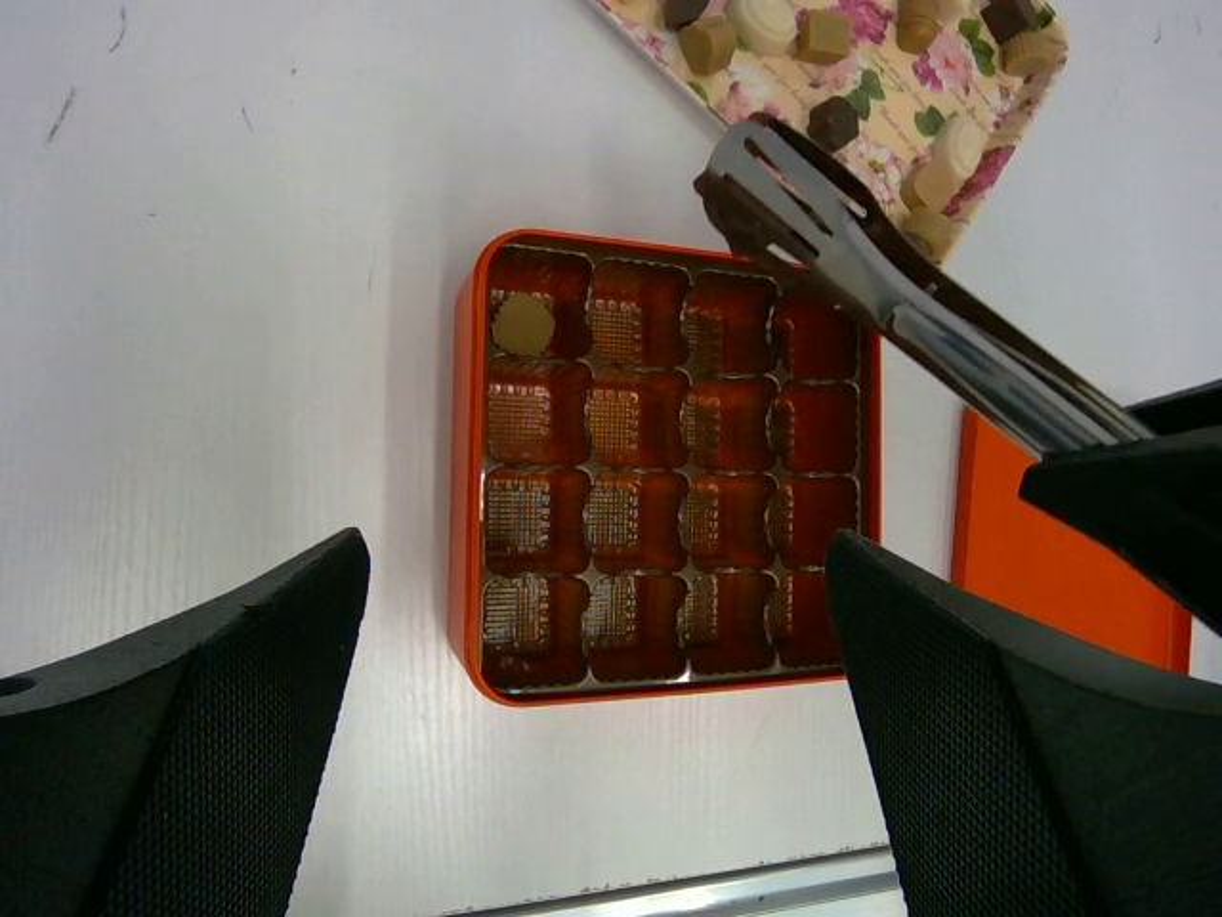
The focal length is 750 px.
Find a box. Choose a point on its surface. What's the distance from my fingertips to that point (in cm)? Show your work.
Where the fingertips would meet: at (595, 554), depth ~ 14.9 cm
Box: at (468, 574), depth ~ 27.4 cm
Forward = object depth - fingertip depth = 27.4 - 14.9 = 12.5 cm
Right of the fingertips ~ -4.9 cm
Down from the fingertips ~ 2.2 cm
Distance = sqrt(forward**2 + right**2 + down**2) = sqrt(12.5**2 + (-4.9)**2 + 2.2**2) = 13.6 cm
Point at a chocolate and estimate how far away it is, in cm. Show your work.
Pixel: (827, 33)
Opposite edges: (797, 34), (850, 42)
Size in pixels = sqrt((850 - 797)**2 + (42 - 34)**2) = 54 px
Real size ~ 2.7 cm
Distance from the camera = focal length * real size / size in pixels = 750 * 2.7 / 54 = 37.5 cm
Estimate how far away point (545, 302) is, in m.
0.32
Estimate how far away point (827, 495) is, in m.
0.34
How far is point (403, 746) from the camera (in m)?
0.31
